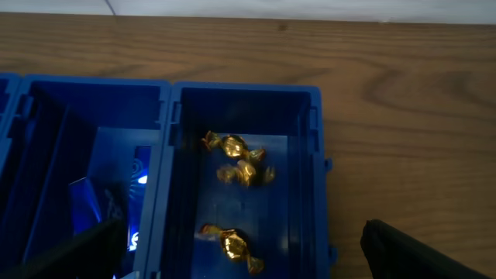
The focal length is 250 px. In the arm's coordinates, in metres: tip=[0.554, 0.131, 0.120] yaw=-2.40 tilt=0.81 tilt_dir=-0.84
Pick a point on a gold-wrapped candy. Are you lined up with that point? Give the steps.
Gold-wrapped candy: at (233, 242)
Where the gripper would land if lowered straight down: (244, 222)
Error right in the picture ~ -0.009 m
Error up in the picture ~ -0.016 m
Picture right, in the arm's axes = (cos(yaw), sin(yaw)) = (cos(-2.40), sin(-2.40)) = (-0.737, -0.675)
Picture up, in the arm's axes = (-sin(yaw), cos(yaw)) = (0.675, -0.737)
Move = error right * picture right + error up * picture up = -0.009 * (-0.737, -0.675) + (-0.016) * (0.675, -0.737) = (-0.004, 0.018) m
New position = tip + move = (0.554, 0.131) + (-0.004, 0.018) = (0.550, 0.149) m
Length of the move = sqrt((-0.004)**2 + 0.018**2) = 0.018 m
Lined up (within 0.02 m)? 0.018 < 0.02, so yes
